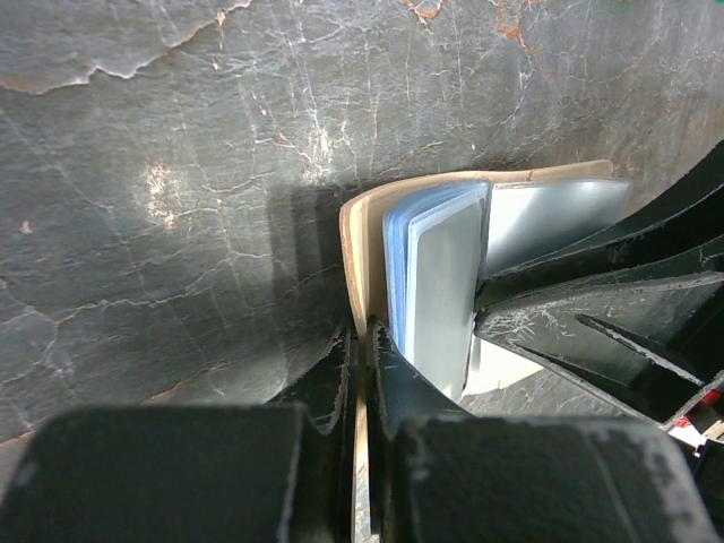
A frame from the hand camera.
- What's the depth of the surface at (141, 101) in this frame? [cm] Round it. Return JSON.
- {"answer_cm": 9}
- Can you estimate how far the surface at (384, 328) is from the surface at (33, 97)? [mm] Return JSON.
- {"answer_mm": 98}
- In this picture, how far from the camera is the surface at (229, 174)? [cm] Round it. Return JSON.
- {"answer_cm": 11}
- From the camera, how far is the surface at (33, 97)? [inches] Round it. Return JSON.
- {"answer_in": 3}
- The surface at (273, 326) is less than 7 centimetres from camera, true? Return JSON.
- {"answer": false}
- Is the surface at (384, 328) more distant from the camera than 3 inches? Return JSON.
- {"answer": true}
